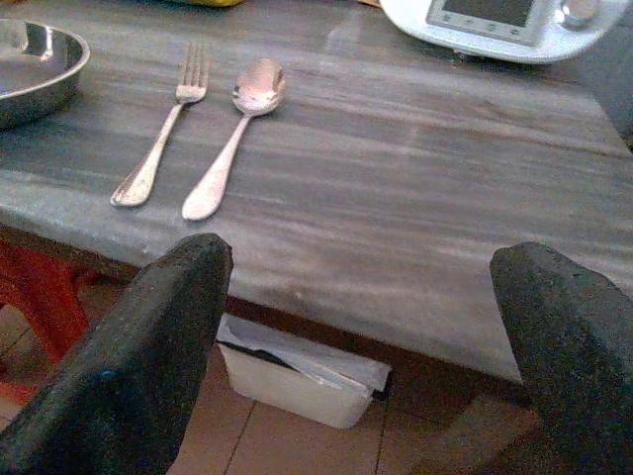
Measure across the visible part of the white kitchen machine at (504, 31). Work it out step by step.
Actual span ≈ 21.4 cm
Edges: (405, 31), (605, 31)
Span in the image = 605 - 405 = 200 px
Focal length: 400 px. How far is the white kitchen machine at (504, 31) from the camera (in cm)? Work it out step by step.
Depth = focal length × actual span / span in the image = 400 × 21.4 / 200 = 42.8 cm
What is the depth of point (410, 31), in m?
0.473
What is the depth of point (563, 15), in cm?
44.0
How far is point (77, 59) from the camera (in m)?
0.315
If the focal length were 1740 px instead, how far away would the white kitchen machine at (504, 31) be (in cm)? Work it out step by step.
Depth = focal length × actual span / span in the image = 1740 × 21.4 / 200 = 186.2 cm
